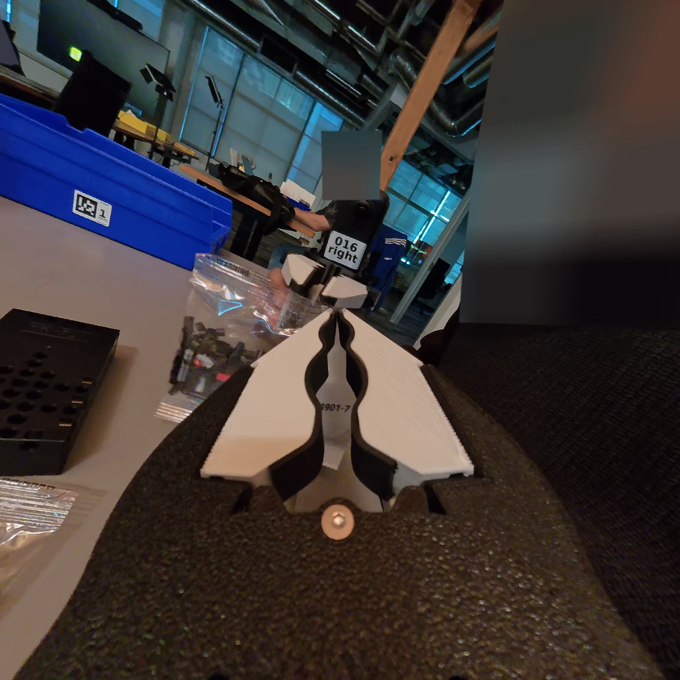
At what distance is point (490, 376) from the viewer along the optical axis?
262 mm

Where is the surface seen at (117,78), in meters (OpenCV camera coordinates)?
(-1.271, -1.495, 1.629)

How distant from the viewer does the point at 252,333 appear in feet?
0.493

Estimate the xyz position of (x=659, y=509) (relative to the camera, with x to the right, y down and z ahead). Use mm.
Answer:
(163, 86, 146)

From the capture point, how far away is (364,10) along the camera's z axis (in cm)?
309.5

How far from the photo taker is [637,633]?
127 millimetres

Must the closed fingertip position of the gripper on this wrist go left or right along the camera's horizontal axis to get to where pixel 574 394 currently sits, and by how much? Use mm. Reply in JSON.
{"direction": "right", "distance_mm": 166}

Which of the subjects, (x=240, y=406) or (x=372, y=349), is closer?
(x=240, y=406)

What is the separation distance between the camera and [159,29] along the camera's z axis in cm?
463.2

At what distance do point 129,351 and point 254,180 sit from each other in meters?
1.571

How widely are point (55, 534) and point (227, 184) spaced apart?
1.693 metres

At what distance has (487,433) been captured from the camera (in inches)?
2.90

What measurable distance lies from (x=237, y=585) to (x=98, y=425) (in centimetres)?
18.0

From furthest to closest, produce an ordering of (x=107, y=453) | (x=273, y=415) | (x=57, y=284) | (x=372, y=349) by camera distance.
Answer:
(x=57, y=284) > (x=107, y=453) > (x=372, y=349) > (x=273, y=415)

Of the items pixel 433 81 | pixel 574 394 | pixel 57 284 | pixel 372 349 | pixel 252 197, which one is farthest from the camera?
pixel 433 81

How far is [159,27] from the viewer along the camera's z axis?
15.163 ft

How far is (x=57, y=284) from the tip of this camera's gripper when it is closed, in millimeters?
284

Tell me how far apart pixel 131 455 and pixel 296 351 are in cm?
13.7

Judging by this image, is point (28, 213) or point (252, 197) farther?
point (252, 197)

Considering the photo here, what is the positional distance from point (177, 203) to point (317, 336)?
393 millimetres

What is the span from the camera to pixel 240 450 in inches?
2.70

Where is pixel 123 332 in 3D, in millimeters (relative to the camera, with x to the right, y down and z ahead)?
(-190, -7, 250)

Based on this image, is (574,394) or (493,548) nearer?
(493,548)

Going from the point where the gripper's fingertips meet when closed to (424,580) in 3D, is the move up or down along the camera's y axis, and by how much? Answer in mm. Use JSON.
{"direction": "down", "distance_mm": 52}

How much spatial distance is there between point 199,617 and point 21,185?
536mm

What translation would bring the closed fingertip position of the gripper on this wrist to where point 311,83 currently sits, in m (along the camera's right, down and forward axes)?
(-0.478, -4.285, 4.634)

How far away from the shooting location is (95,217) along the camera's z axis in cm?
38.2
